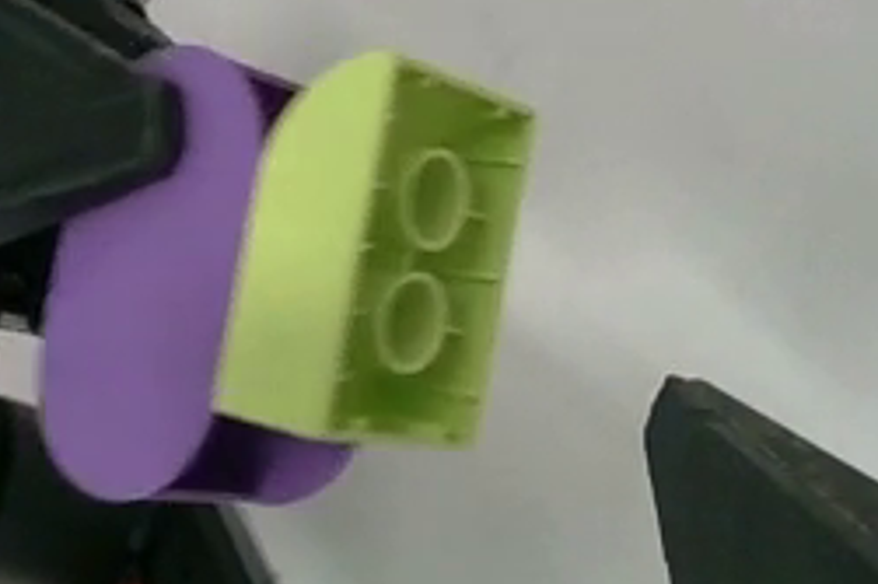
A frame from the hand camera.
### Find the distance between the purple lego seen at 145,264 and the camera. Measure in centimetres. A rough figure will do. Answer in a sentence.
The purple lego seen at 145,264 has a depth from the camera of 19 centimeters.

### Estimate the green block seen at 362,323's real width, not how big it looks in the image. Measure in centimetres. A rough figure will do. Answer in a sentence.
The green block seen at 362,323 has a width of 3 centimeters.

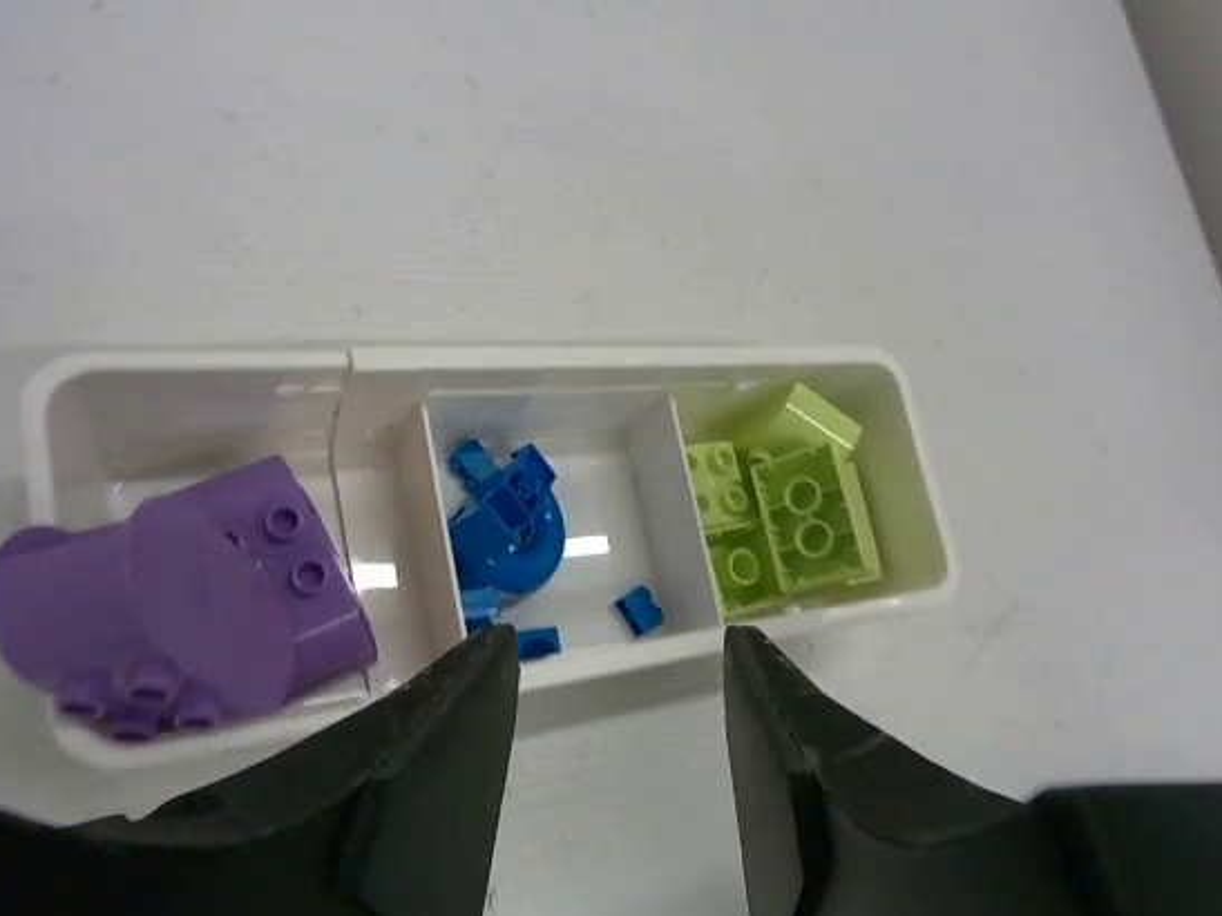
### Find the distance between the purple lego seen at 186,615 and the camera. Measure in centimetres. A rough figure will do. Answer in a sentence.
The purple lego seen at 186,615 has a depth from the camera of 19 centimeters.

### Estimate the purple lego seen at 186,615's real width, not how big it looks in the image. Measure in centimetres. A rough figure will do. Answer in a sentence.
The purple lego seen at 186,615 has a width of 5 centimeters.

